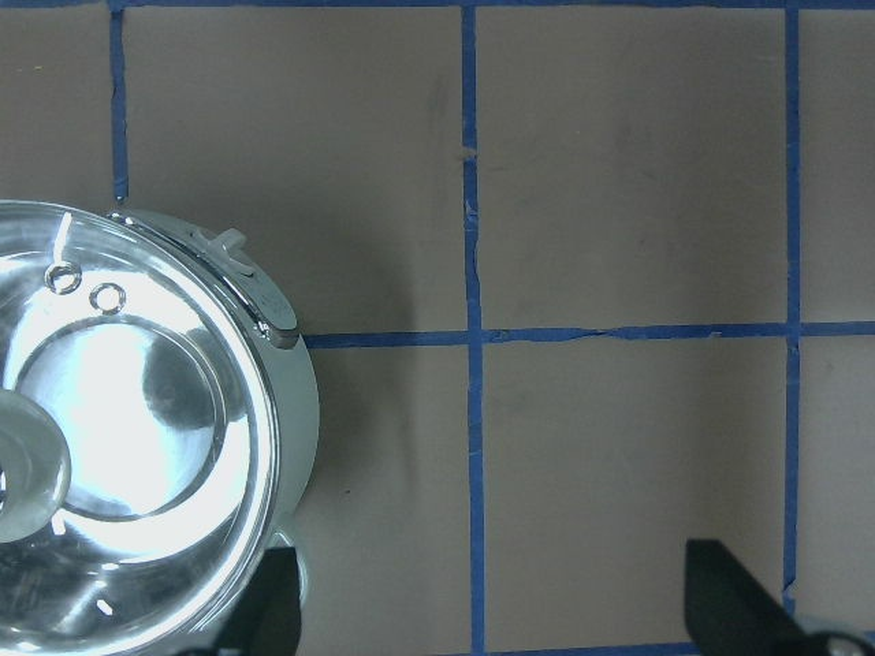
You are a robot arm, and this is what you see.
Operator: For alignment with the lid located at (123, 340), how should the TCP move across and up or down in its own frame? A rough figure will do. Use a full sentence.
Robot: Getting the TCP in line with the lid located at (123, 340) takes 21 centimeters left and 3 centimeters up.
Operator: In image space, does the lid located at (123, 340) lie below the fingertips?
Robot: No.
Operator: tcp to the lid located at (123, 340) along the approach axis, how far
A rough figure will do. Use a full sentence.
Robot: The axial distance from the jaws to the lid located at (123, 340) is 24 centimeters.
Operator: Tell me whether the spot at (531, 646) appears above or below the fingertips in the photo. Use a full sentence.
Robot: The spot at (531, 646) appears below the fingertips in the photo.
